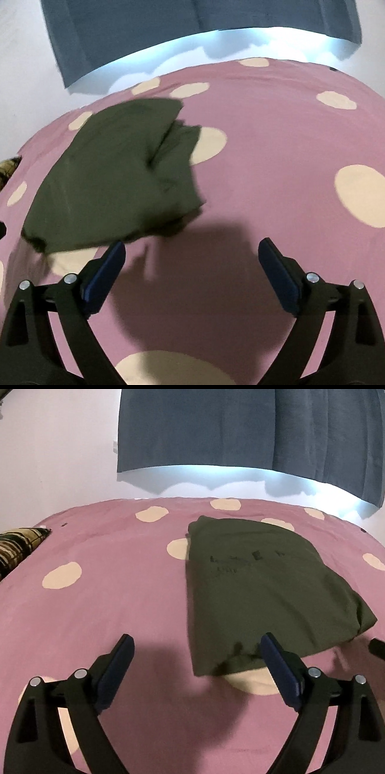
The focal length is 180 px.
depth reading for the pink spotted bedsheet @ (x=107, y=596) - 26 centimeters
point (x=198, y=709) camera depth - 14 centimeters
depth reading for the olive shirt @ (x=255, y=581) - 23 centimeters
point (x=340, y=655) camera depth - 16 centimeters
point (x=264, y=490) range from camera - 76 centimeters
